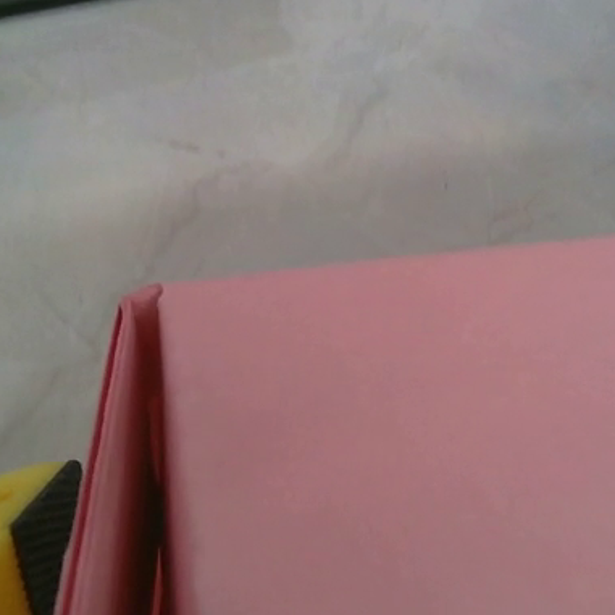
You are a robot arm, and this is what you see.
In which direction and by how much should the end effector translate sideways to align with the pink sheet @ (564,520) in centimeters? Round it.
right by 3
